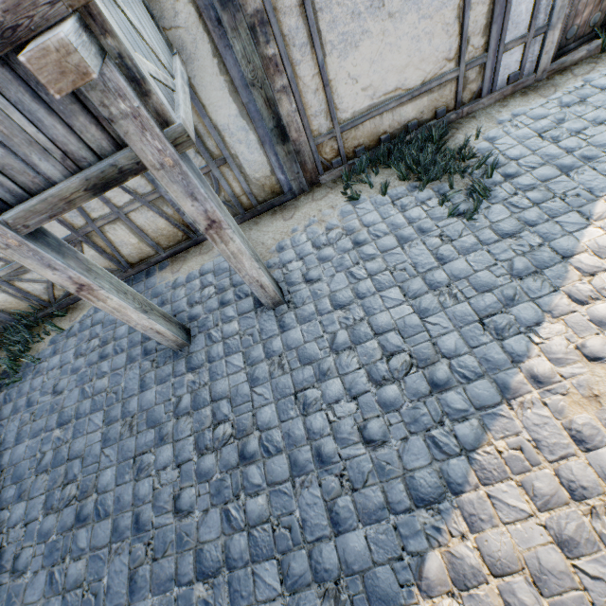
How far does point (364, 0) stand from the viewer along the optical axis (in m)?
3.24

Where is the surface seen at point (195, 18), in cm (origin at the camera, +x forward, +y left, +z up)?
(298, 106, 280)

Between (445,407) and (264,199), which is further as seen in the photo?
(264,199)

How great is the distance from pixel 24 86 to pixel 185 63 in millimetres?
1916

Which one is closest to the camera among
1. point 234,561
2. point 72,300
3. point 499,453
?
point 499,453

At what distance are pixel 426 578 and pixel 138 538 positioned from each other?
104 inches

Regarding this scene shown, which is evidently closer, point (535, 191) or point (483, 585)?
point (483, 585)

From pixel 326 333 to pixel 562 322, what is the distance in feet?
7.25

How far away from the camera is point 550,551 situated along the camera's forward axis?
2062 mm

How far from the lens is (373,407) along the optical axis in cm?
289

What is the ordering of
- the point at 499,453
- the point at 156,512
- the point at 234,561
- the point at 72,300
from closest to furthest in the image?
the point at 499,453 < the point at 234,561 < the point at 156,512 < the point at 72,300

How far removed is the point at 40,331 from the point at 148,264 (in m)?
2.26

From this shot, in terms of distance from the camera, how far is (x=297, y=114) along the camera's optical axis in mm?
3943

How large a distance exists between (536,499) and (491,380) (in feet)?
2.92

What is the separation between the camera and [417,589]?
2176mm

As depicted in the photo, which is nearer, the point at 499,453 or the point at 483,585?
the point at 483,585

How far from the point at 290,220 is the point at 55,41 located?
340 centimetres

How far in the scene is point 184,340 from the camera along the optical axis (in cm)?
389

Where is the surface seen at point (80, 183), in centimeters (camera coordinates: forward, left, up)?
(214, 157, 85)

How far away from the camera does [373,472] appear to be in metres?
2.62

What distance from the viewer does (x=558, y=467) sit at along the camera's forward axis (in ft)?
7.43

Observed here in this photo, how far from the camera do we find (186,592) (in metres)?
2.62

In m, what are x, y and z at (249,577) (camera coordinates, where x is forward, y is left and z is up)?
(2.53, 0.45, -2.29)
